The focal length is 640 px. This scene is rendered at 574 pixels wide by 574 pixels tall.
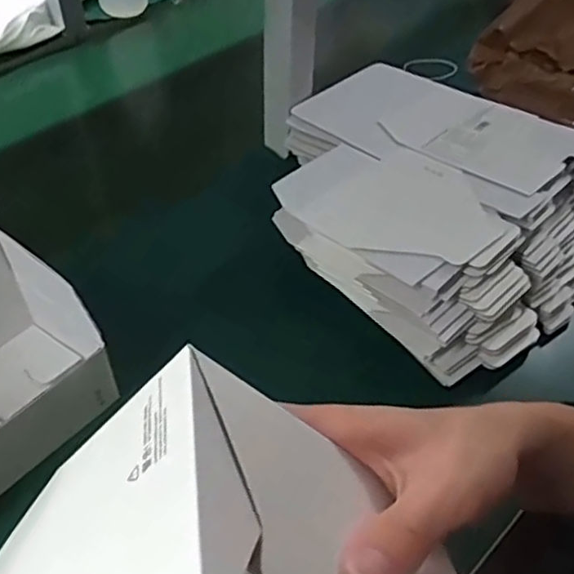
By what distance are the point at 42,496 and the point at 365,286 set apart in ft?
1.089

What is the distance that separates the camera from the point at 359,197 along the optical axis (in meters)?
0.566

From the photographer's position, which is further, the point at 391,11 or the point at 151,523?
the point at 391,11

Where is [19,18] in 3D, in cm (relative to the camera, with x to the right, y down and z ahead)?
(-37.7, -37.8, 89.8)

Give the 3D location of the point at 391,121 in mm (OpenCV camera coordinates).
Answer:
(103, -164, 648)

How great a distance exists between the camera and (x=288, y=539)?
0.210 meters

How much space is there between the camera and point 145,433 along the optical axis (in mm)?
210

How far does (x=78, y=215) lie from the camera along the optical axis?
886 mm

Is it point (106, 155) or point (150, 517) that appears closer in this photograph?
point (150, 517)

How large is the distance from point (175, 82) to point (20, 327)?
54.1cm

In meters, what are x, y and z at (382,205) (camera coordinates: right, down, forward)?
(0.080, -0.069, 0.549)

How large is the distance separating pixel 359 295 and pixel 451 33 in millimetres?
797

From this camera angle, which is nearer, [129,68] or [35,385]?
[35,385]

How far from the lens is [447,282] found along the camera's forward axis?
1.596ft

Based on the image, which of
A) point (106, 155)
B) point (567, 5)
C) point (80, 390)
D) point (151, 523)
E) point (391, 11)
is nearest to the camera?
point (151, 523)

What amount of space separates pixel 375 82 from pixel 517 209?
24.1 cm

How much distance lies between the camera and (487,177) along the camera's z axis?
1.845 ft

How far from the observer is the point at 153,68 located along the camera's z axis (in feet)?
3.600

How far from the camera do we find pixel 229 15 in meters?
1.080

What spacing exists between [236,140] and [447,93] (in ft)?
1.403

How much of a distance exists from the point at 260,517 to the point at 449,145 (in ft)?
1.560

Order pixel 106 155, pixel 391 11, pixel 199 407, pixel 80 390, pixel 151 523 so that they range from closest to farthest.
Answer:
pixel 151 523, pixel 199 407, pixel 80 390, pixel 106 155, pixel 391 11

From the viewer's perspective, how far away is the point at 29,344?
20.98 inches
